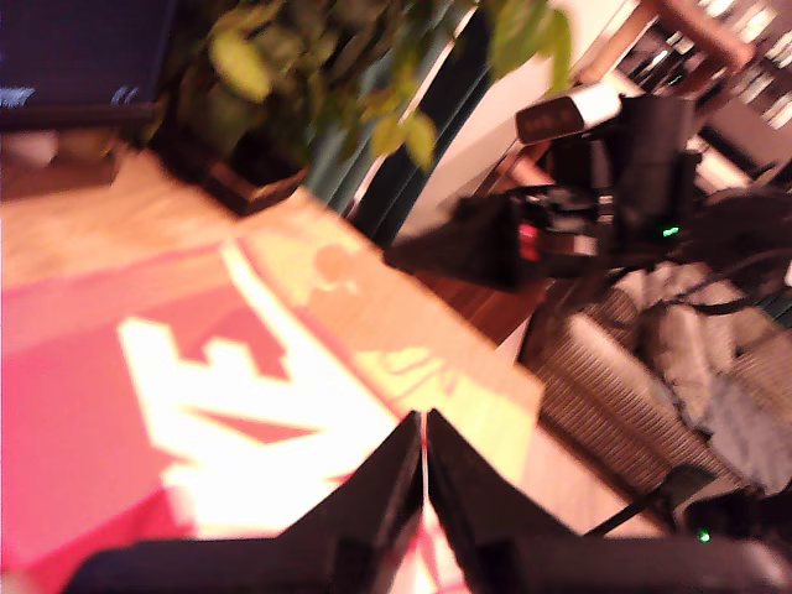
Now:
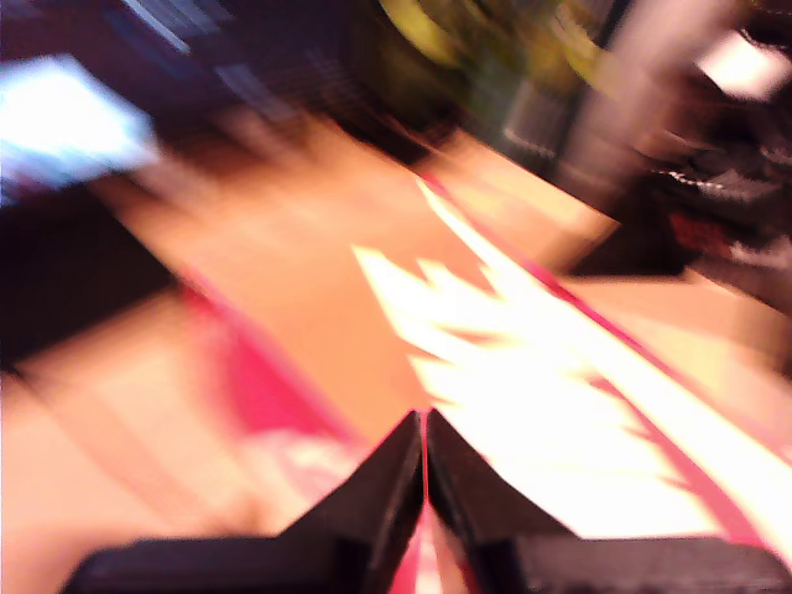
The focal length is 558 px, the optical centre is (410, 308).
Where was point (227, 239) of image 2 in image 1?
out of view
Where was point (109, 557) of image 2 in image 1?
on the gripper
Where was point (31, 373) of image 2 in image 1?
out of view
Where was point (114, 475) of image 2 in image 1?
out of view
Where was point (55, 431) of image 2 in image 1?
out of view
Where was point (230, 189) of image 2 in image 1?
out of view
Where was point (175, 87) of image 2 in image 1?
out of view
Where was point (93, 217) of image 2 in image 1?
out of view
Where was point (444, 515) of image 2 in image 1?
on the gripper
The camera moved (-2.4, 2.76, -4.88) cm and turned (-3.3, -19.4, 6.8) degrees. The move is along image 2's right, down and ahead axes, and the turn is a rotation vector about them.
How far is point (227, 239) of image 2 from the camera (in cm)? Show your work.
Match in image 1: out of view, so can't triangulate
Depth by eye ≈ 50.6 cm
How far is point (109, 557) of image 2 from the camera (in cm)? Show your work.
Match in image 1: it moves with the camera, so can't triangulate
Depth by eye ≈ 5.7 cm
